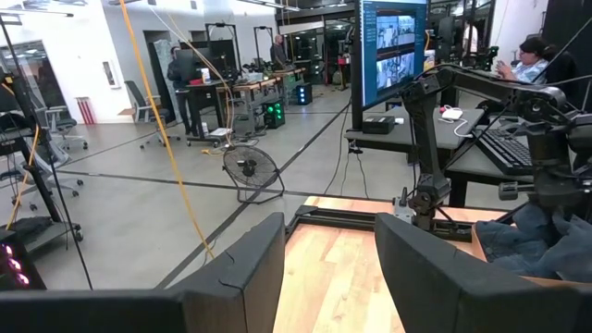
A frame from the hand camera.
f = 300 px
Estimate the camera's range to the point at <117, 68>. (Unit: m) Answer: The point at <117, 68> sits about 5.63 m away.
Which of these is closer to the viewer: the point at <36, 209> or the point at <360, 311>? Answer: The point at <360, 311> is nearer the lens.
In terms of distance from the camera, does the point at <58, 73> exceed the point at <147, 168>? Answer: yes
please estimate depth for the point at <319, 123>
(Unit: m) Answer: Close to 5.36 m.
Looking at this photo, what's the depth of the point at <227, 119>, in m? Answer: The point at <227, 119> sits about 5.14 m away.
How much distance lies between the point at <147, 168> and the point at <227, 119>, point to point, in m? Answer: ~1.65 m
